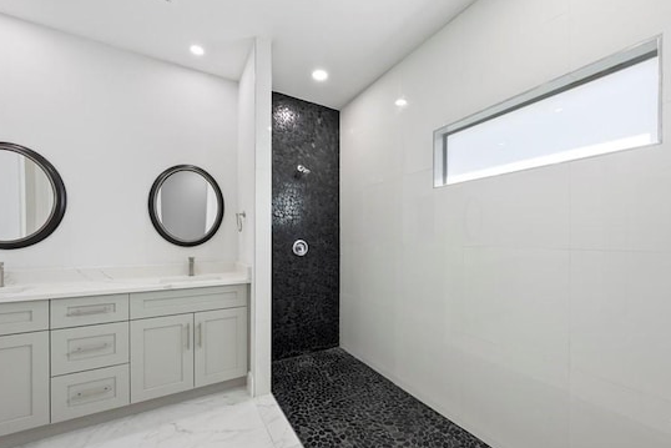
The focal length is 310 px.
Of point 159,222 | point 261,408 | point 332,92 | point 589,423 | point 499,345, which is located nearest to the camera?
point 589,423

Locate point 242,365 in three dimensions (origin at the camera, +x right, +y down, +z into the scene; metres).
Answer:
(-0.72, 1.10, 2.35)

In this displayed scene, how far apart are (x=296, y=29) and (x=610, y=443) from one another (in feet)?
9.27

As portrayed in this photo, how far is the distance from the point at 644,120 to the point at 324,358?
279 centimetres

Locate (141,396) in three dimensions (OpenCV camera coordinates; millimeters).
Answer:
(-1268, 1133, 1991)

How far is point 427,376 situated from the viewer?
212cm

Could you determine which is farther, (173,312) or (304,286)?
(304,286)

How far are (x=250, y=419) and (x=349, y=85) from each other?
280cm

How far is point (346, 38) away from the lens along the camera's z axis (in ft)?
7.47

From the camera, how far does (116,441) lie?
1736 mm

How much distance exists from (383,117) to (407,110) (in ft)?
1.02

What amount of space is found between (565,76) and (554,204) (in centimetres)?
59

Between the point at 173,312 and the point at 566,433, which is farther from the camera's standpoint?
the point at 173,312

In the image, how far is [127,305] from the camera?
1.99 m

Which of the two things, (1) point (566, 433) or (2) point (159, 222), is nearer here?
(1) point (566, 433)

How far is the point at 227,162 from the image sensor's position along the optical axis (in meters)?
2.87

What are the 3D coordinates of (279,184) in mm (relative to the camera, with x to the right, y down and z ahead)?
(-535, -378, 3035)

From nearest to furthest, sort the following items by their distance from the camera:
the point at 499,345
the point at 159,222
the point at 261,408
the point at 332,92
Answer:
the point at 499,345 → the point at 261,408 → the point at 159,222 → the point at 332,92

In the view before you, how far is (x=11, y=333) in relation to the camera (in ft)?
5.56

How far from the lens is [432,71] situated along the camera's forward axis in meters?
2.18

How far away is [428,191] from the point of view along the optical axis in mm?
2173

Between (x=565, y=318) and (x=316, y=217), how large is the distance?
2.27 m

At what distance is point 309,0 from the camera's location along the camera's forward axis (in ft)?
6.40
